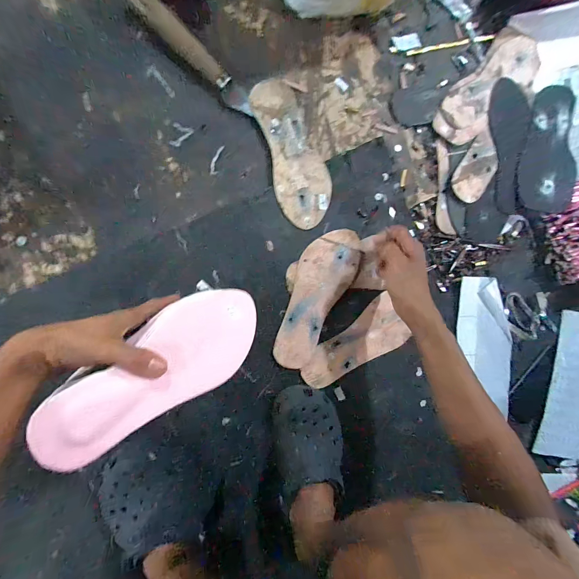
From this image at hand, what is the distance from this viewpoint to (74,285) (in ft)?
1.432

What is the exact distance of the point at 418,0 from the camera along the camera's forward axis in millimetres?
518

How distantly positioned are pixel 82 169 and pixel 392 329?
1.790 ft

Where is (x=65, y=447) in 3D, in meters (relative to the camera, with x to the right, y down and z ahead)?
(-0.216, 0.152, 0.287)

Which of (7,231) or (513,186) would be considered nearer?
(7,231)

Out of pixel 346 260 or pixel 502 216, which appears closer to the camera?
pixel 346 260

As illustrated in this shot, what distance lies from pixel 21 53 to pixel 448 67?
67.2cm

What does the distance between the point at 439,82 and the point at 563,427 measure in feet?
2.360

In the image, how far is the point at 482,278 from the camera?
0.543 meters

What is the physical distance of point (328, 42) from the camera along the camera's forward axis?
490 millimetres

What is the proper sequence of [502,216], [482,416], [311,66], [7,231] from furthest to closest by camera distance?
[502,216] > [311,66] > [7,231] > [482,416]

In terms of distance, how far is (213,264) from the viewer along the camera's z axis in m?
0.463

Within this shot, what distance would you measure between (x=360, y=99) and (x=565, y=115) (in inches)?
15.21

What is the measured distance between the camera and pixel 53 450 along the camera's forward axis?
11.06 inches

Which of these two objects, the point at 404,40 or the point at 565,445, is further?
the point at 565,445

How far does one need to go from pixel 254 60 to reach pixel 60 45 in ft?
0.897

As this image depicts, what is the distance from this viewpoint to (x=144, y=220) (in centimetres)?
45.1

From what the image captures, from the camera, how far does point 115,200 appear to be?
0.444 meters

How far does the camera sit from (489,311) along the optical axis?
0.555 meters

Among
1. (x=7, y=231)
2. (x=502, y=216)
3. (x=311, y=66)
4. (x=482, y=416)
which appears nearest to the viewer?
(x=482, y=416)

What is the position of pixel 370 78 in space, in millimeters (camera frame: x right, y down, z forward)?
(137, -356, 504)

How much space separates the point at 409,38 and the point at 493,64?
6.65 inches

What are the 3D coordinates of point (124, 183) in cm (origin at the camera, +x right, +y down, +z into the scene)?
(-24.8, -16.0, 44.7)
